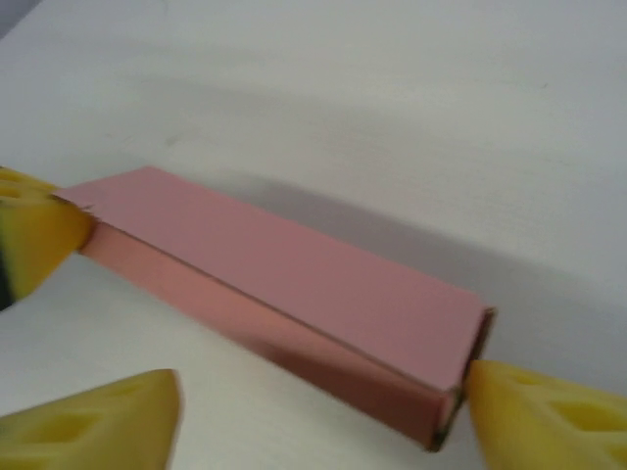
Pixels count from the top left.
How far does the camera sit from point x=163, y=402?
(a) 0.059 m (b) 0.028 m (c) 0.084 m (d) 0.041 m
c
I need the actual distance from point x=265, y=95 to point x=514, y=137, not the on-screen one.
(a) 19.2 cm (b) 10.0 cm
a
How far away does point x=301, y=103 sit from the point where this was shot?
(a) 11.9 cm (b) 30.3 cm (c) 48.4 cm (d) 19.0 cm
b
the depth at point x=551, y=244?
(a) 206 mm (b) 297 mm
a
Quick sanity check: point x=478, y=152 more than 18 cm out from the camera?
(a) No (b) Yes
b
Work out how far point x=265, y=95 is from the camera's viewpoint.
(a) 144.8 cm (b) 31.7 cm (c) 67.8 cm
b
